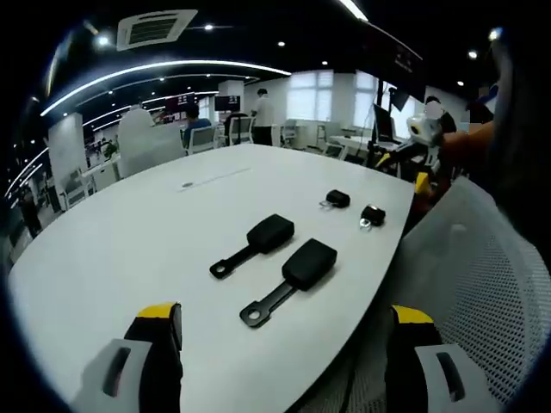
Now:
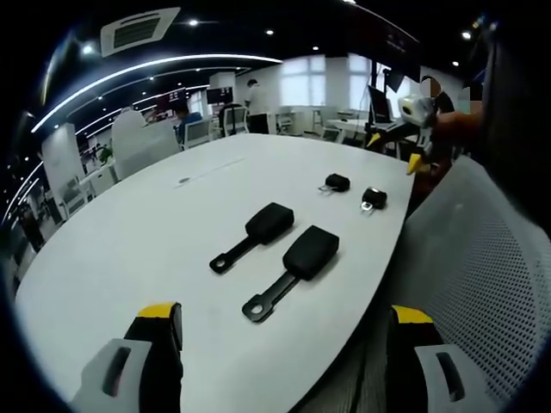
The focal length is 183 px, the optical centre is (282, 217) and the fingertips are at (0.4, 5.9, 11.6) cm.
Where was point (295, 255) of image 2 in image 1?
[294, 266]
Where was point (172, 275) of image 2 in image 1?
[171, 277]
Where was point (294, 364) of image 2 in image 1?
[288, 369]
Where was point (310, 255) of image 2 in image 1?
[308, 267]
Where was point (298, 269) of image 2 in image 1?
[295, 280]
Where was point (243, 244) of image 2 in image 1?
[243, 252]
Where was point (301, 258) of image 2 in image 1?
[299, 269]
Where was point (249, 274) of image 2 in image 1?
[248, 281]
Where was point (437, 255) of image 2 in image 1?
[431, 275]
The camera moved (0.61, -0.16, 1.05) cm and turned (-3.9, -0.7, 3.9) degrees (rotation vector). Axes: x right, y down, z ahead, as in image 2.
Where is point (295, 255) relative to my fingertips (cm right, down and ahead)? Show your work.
In image 1: (294, 266)
Lens distortion: small
Corrected for the turn = (294, 266) rotated by (3.9, 0.7, -3.9) degrees = (299, 252)
Shift in x = 299 - 295 = 4 px, too small to triangulate
Estimated depth: about 22.7 cm
Right of the camera: about 1.6 cm
Down from the camera: about 4.9 cm
From the fingertips = (right, down, depth) - fingertips = (1.6, 4.9, 22.7) - (0.4, 5.9, 11.6) = (1.2, -1.0, 11.1) cm
Between the fingers? no
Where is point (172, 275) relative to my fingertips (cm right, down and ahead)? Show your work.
In image 1: (171, 277)
Lens distortion: too large to triangulate
Estimated depth: about 22.9 cm
Right of the camera: about -16.6 cm
Down from the camera: about 8.8 cm
From the fingertips = (right, down, depth) - fingertips = (-16.6, 8.8, 22.9) - (0.4, 5.9, 11.6) = (-17.0, 2.9, 11.3) cm
Between the fingers? no
